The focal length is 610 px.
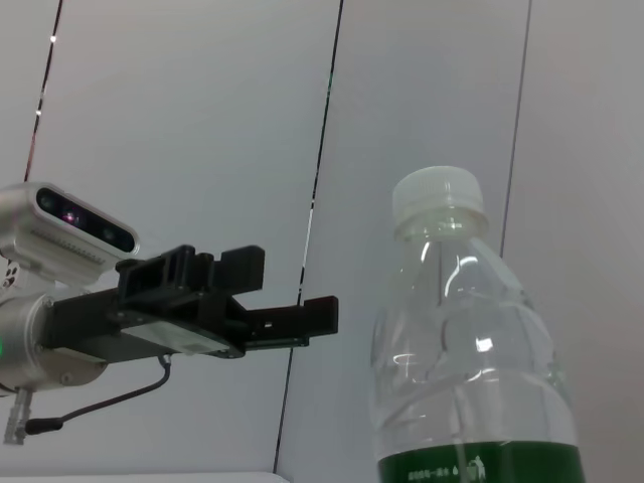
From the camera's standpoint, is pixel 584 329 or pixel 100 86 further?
pixel 100 86

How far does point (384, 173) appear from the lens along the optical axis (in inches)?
31.05

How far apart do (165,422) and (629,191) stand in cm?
64.4

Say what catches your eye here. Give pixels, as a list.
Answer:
- bottle [468,363]

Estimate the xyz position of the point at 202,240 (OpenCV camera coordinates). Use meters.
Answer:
(-0.179, -0.003, 0.862)

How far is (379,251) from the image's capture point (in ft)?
2.517

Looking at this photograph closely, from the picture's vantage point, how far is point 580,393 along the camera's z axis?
0.505m

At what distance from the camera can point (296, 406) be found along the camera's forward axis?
2.856 feet

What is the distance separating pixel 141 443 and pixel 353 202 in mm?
431

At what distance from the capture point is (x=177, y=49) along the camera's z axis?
0.845m

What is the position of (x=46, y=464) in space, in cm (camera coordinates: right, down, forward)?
(-35.2, 27.6, 76.7)

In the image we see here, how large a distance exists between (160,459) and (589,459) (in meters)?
0.570

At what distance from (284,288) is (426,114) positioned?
345mm

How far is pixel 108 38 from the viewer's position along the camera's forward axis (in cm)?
80.2

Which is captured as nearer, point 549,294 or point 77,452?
point 549,294

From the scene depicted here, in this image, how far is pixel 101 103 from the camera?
0.797m

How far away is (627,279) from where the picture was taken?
0.487 meters

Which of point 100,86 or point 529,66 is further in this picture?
point 100,86
